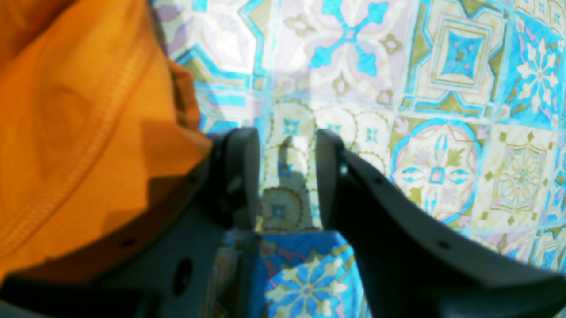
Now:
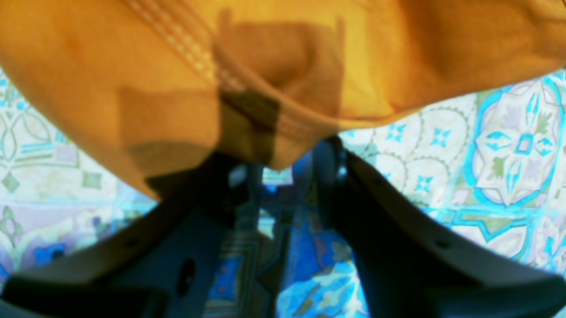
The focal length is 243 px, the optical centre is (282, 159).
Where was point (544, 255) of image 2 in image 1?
hidden
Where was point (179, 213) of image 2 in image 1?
on the gripper
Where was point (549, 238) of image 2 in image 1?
hidden
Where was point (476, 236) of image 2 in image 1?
hidden
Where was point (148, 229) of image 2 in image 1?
on the gripper
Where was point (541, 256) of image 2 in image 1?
hidden
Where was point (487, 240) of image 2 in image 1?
hidden
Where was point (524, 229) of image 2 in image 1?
hidden
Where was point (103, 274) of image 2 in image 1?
on the gripper
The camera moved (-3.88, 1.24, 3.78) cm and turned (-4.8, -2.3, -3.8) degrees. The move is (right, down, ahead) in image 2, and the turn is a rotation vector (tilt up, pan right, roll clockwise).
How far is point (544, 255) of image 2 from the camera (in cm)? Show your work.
Same point in image 1: hidden, so can't triangulate
Depth ~ 15.5 cm
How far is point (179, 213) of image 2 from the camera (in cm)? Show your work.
Same point in image 1: it moves with the camera, so can't triangulate
Depth ~ 6.7 cm
